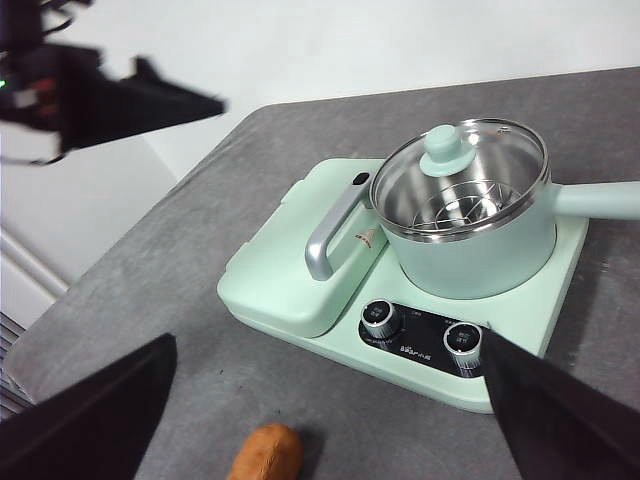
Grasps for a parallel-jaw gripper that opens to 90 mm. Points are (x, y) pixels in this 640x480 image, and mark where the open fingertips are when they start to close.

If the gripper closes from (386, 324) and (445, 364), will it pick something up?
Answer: No

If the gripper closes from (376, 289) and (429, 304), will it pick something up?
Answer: No

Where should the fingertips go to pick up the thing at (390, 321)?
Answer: [[359, 311], [408, 333]]

